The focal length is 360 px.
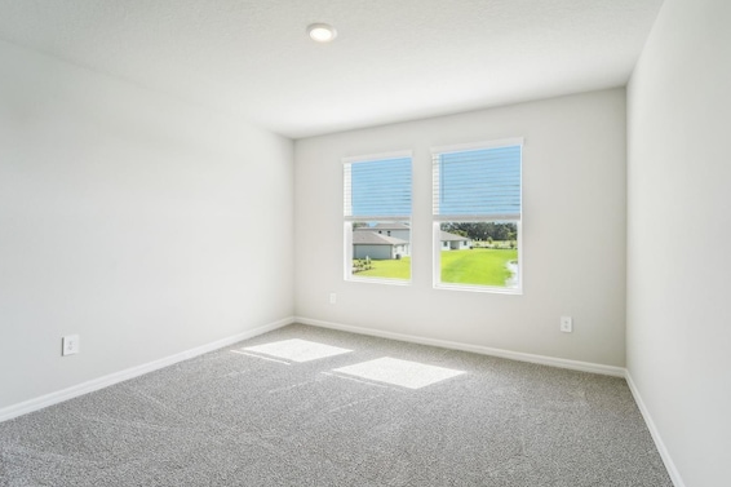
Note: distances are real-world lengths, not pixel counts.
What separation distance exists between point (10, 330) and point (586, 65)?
4.22 metres

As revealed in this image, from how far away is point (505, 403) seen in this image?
2.48m

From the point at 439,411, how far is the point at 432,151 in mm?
2415

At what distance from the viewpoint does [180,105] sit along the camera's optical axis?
10.7ft

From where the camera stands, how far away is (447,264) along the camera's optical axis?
12.2ft

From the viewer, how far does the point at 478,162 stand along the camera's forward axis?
345cm

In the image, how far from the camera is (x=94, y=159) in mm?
2706

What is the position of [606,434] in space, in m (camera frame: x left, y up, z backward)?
(-1.40, -1.10, -2.08)

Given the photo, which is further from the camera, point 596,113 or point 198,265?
point 198,265

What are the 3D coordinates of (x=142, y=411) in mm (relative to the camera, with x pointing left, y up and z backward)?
(1448, -1090, -2418)

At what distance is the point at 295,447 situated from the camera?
6.61ft

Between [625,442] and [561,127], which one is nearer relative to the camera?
[625,442]

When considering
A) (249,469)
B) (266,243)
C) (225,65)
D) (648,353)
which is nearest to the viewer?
(249,469)

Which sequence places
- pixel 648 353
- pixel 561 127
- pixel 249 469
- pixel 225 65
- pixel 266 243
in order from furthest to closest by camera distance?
pixel 266 243 → pixel 561 127 → pixel 225 65 → pixel 648 353 → pixel 249 469

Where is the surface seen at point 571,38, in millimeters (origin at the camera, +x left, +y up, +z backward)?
(-1268, 1263, -2132)

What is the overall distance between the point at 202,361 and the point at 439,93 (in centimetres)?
317

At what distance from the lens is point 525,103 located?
320 cm

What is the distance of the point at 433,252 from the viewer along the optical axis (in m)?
3.72

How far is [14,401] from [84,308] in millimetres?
641

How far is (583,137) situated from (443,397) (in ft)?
7.88

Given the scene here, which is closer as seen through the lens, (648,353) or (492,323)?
(648,353)

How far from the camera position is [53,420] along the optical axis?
231 centimetres

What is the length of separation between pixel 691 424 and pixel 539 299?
1.73 metres
